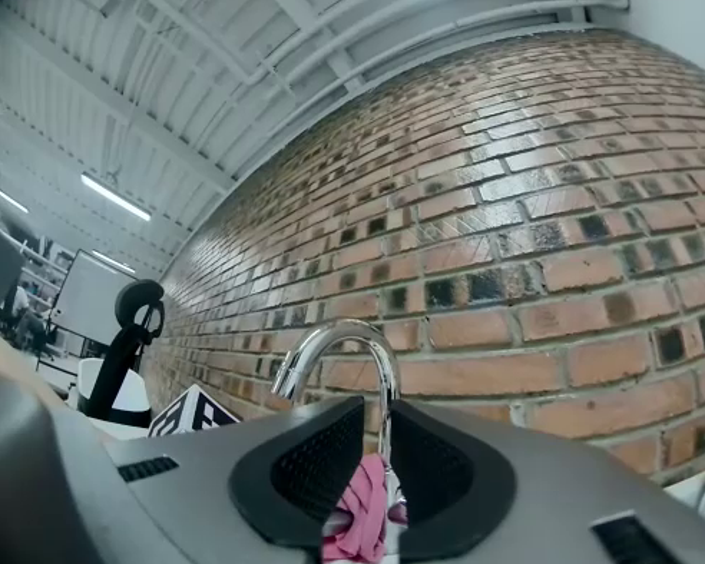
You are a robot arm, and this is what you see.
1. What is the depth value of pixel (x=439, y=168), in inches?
16.5 inches
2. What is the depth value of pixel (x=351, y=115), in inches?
35.9 inches
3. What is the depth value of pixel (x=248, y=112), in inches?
60.1 inches
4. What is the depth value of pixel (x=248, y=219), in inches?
41.2 inches
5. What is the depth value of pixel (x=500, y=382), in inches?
8.2 inches
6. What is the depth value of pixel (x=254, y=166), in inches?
65.2 inches
